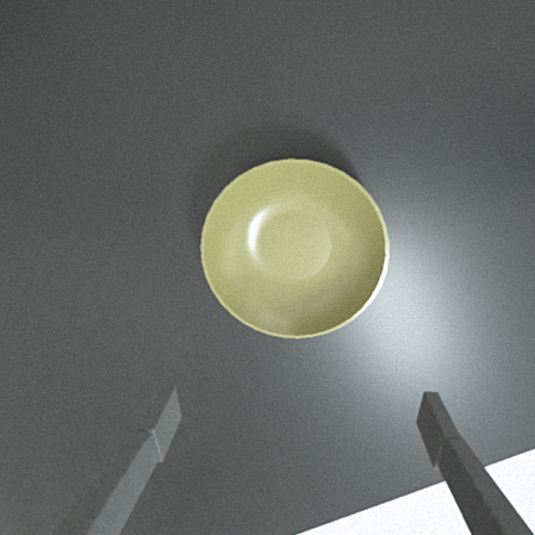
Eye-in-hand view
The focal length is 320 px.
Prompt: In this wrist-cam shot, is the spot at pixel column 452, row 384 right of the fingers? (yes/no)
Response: Yes

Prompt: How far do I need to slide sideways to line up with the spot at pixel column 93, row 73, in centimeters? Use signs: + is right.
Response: -18.5

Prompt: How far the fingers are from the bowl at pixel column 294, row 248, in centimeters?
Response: 22.3

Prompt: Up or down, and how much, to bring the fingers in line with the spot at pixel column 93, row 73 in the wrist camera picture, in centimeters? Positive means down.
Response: -15.2

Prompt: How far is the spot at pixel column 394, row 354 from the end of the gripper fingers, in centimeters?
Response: 29.2

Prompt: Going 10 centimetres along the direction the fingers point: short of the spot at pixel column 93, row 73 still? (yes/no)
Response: Yes

